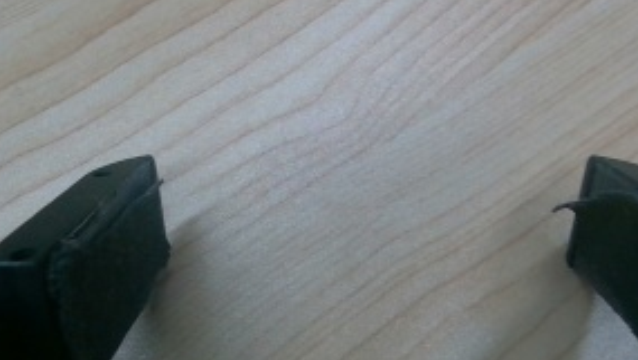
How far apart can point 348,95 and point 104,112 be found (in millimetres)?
58

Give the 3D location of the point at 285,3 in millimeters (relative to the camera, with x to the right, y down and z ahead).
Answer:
(-9, -47, 131)

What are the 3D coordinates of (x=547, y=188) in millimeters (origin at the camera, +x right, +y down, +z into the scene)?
(51, 2, 106)

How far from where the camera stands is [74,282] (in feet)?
0.209

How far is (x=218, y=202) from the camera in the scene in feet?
0.350

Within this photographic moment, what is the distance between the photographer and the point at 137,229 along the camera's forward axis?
0.081 meters

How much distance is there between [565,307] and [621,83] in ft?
0.196

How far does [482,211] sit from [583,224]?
0.025 meters

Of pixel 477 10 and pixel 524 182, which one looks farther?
pixel 477 10

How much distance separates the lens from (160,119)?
0.381ft

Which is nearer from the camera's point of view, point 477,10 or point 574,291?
point 574,291

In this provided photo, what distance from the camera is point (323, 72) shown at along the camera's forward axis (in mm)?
121

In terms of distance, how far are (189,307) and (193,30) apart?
0.072 m

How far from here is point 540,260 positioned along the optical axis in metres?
0.099

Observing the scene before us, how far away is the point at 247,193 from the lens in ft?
0.352

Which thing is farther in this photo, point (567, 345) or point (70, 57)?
point (70, 57)

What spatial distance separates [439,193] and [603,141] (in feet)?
0.136

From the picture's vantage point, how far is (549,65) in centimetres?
12.0

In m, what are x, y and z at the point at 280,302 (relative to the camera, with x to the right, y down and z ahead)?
(-0.008, 0.025, 0.097)

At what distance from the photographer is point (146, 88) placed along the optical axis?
0.120 meters

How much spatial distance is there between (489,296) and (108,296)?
70 mm
